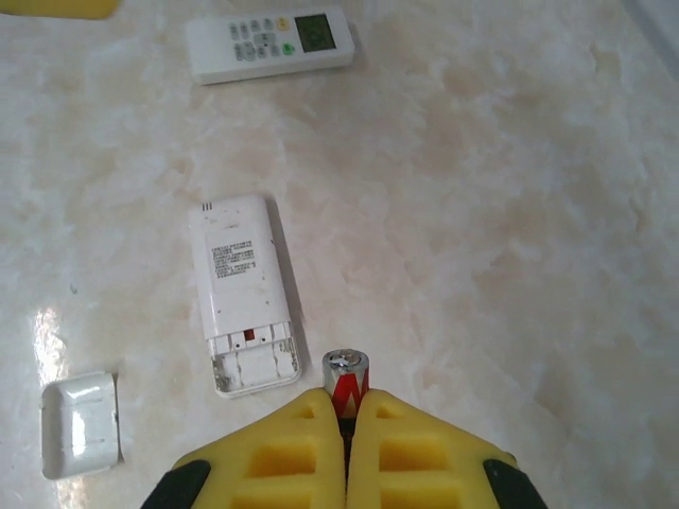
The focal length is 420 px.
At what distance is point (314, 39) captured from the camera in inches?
13.15

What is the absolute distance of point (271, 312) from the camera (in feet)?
0.849

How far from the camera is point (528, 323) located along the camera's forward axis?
292 mm

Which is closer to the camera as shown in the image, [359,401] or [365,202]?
[359,401]

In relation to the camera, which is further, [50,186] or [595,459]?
[50,186]

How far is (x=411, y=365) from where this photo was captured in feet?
0.901

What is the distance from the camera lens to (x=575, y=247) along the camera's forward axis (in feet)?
1.032

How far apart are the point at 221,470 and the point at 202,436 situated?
0.696ft

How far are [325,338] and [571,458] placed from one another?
17.6 cm

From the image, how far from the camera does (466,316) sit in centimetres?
28.9

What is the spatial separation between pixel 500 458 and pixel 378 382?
0.211m

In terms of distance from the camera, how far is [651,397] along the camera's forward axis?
0.283 m

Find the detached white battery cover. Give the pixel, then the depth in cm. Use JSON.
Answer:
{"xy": [77, 422], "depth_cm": 24.3}

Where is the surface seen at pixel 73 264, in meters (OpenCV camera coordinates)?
(-0.176, 0.004, 0.273)

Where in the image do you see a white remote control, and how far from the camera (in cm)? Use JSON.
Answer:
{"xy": [242, 292], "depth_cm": 26.1}

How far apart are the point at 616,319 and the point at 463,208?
13.6 cm

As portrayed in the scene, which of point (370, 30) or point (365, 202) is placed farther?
point (370, 30)

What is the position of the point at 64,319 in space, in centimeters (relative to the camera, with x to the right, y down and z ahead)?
(-17.4, 3.8, 26.2)

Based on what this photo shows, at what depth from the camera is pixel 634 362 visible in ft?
0.952
